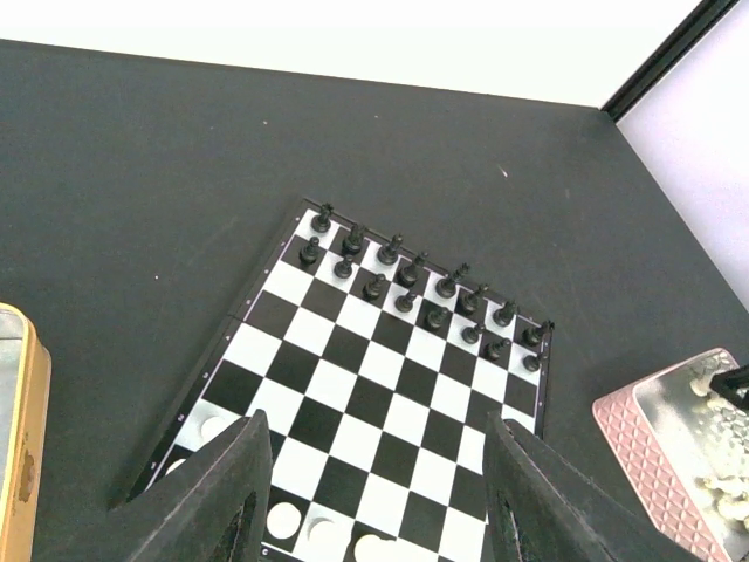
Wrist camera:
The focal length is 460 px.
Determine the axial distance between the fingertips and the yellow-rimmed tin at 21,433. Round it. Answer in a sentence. Counting only the direction the gripper points, the yellow-rimmed tin at 21,433 is ahead of the jaw tips by 10 centimeters.
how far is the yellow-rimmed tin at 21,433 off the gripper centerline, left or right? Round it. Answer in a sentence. In the left-right direction, the yellow-rimmed tin at 21,433 is displaced from the claw by 18 centimeters to the left.
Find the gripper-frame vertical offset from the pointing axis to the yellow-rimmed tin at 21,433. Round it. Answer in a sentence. The up/down offset of the yellow-rimmed tin at 21,433 from the tool axis, in the gripper's frame, is 10 centimeters down.
